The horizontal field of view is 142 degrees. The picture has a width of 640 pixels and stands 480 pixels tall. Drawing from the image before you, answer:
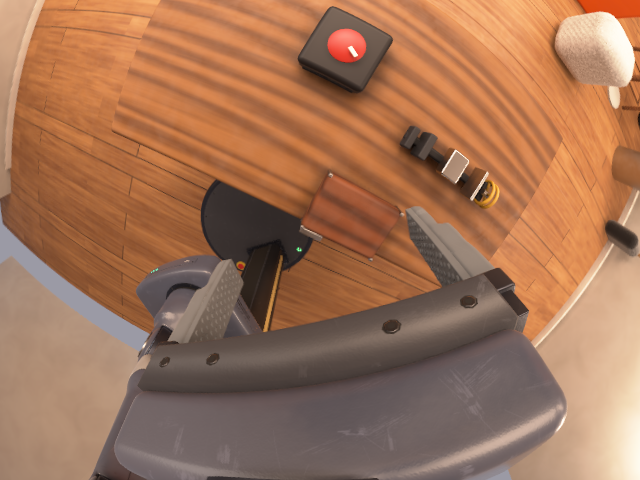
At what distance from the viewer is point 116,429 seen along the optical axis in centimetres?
20.0

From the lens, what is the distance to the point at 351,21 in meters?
0.351

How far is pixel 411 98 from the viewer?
460 millimetres

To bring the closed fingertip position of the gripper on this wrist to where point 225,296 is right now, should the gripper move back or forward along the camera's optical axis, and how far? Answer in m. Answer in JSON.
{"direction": "back", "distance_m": 0.018}

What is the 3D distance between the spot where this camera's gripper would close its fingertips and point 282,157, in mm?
412

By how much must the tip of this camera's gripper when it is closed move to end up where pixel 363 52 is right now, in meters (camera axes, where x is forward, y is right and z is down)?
(0.221, 0.079, -0.344)

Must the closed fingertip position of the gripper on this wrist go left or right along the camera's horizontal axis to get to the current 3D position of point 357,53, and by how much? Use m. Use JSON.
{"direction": "right", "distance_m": 0.068}

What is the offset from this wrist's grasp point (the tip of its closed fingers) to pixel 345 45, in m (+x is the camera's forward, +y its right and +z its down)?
(0.210, 0.046, -0.350)

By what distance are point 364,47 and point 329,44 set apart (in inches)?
2.50

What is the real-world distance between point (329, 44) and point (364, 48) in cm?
6.4

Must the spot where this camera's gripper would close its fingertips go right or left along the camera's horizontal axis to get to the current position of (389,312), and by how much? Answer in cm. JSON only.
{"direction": "right", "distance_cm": 1.8}

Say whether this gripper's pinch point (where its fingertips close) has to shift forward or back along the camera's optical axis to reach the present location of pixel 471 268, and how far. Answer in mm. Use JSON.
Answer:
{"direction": "back", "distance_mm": 74}

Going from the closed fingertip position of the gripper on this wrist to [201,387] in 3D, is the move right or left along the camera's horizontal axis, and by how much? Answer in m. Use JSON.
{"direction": "left", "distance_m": 0.031}

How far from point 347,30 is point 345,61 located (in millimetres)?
64

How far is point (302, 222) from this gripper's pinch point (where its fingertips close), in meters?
0.386

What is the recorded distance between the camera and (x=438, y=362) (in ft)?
0.146

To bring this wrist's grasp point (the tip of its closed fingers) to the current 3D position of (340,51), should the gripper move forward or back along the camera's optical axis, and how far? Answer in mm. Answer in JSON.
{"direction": "forward", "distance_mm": 217}

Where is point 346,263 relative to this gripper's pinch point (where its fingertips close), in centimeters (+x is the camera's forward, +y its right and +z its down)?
(144.7, 16.6, 14.2)

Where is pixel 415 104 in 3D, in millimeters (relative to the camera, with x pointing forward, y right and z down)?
(466, 201, -285)

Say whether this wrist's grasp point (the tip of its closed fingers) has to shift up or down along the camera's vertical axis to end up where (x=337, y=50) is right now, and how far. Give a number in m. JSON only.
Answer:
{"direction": "up", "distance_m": 0.342}
